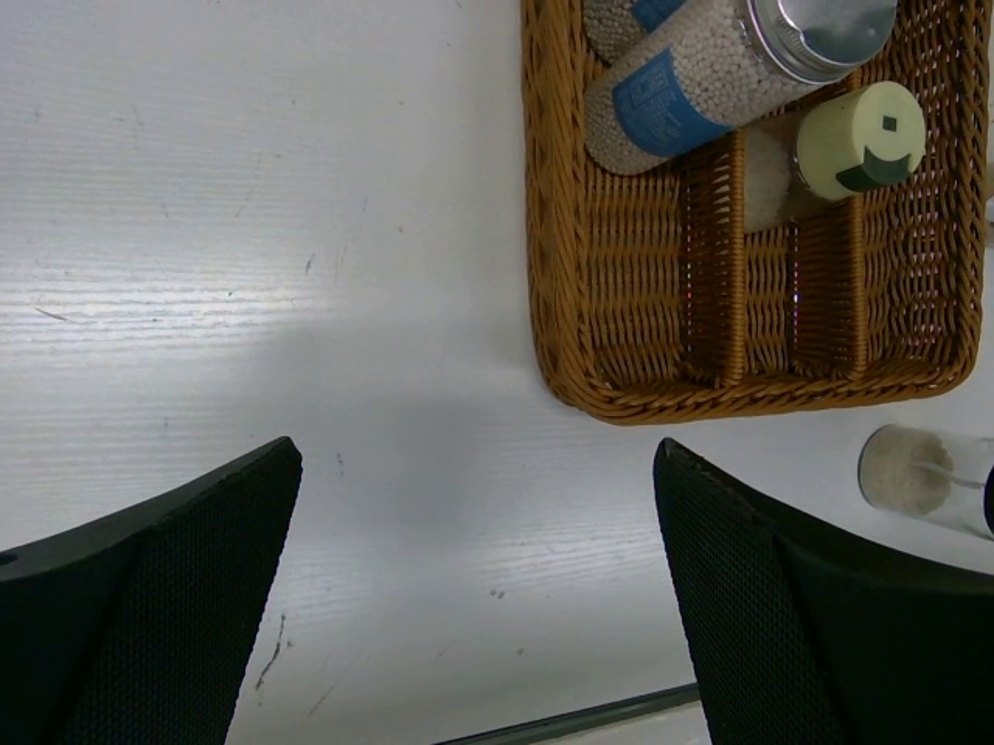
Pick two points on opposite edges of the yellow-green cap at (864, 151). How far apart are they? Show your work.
Physical span ≈ 4.4 cm
Edges: (846, 95), (876, 186)
Span in the image = √((876 − 846)² + (186 − 95)²) = 96 px
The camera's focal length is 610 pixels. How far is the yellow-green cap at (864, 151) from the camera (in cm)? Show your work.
Distance from the camera = focal length × physical span / span in the image = 610 × 4.4 / 96 = 28.0 cm
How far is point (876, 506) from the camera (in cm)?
44.3
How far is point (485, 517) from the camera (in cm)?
34.7
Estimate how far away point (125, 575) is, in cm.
8.1
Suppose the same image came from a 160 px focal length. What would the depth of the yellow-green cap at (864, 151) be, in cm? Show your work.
Distance from the camera = focal length × physical span / span in the image = 160 × 4.4 / 96 = 7.3 cm
